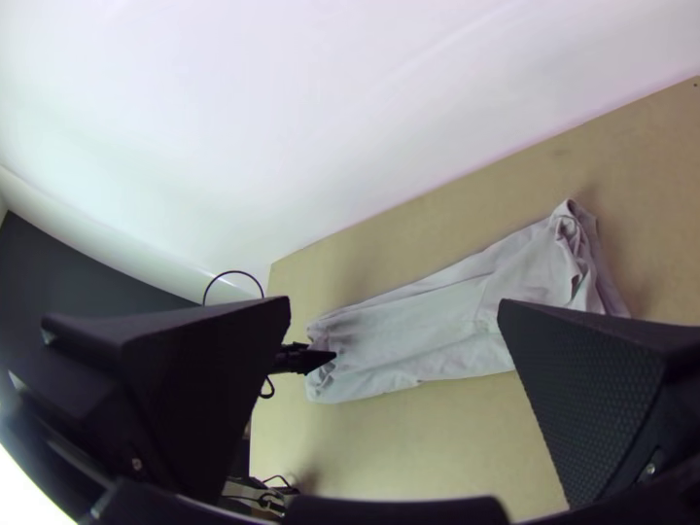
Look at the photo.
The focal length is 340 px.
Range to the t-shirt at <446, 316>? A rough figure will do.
51cm
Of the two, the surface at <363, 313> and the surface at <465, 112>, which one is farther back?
The surface at <363, 313>
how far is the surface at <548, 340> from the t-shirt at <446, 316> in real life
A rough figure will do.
46cm
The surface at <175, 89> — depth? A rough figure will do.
48cm
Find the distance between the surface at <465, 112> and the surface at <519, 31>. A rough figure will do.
17cm
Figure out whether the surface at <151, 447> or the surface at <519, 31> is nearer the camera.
The surface at <151, 447>
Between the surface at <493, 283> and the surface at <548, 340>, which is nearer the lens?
The surface at <548, 340>
